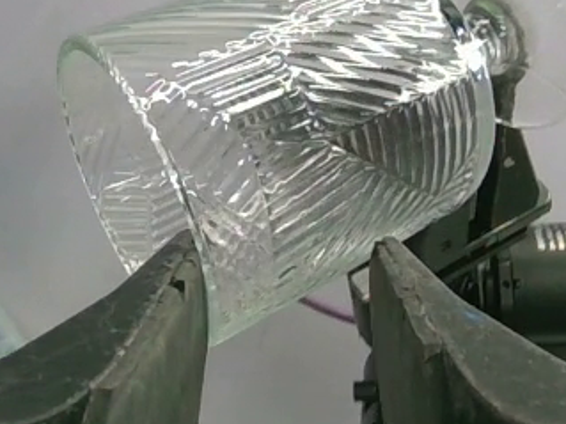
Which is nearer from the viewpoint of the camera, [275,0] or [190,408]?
[190,408]

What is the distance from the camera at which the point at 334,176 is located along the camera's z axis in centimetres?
14.7

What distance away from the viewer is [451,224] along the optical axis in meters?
0.253

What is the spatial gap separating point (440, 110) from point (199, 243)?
0.056 metres

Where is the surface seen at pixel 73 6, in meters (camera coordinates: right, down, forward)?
(-0.184, -0.182, 0.670)

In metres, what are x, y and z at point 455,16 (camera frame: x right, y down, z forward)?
(0.037, -0.042, 0.163)

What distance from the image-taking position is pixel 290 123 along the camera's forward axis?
5.67 inches

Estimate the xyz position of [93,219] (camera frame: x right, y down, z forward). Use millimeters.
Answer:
(-182, 6, 746)

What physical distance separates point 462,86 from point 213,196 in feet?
0.190

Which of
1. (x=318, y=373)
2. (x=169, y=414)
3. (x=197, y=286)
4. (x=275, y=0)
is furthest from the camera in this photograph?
(x=318, y=373)

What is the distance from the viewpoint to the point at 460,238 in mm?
263

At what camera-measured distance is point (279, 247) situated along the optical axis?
5.77 inches

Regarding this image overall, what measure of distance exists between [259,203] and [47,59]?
0.605 meters

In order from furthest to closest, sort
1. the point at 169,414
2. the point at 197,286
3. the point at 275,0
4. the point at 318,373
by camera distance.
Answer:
the point at 318,373
the point at 275,0
the point at 197,286
the point at 169,414

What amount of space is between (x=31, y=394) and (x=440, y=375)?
42 millimetres

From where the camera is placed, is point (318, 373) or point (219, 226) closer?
point (219, 226)

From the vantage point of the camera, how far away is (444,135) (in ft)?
0.519

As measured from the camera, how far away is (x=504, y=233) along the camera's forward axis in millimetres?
275

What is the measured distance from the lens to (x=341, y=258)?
157mm

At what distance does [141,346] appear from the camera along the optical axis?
9.1 centimetres

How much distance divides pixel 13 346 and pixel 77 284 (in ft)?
0.278

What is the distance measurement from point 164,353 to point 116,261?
0.675 m
